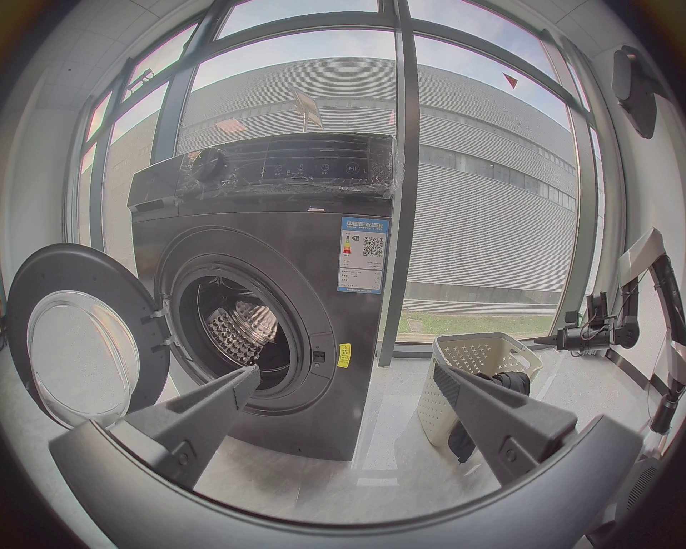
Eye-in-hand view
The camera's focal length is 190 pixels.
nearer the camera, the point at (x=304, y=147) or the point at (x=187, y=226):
point at (x=304, y=147)
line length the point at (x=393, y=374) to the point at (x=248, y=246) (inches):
38
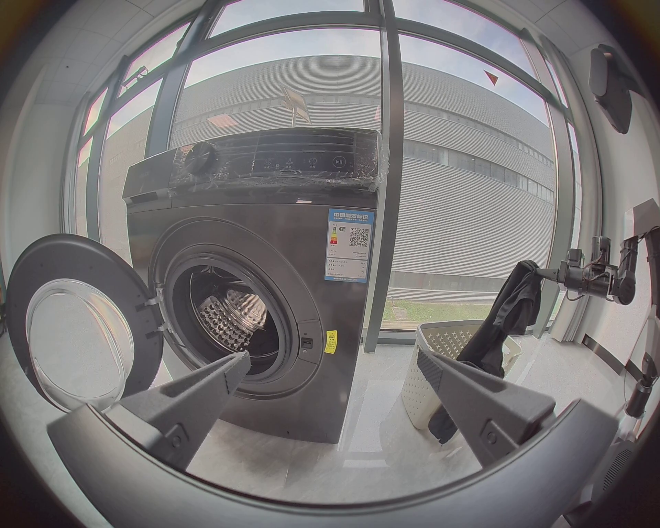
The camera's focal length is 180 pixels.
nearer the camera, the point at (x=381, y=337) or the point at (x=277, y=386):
point at (x=277, y=386)
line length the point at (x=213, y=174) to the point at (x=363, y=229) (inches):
10
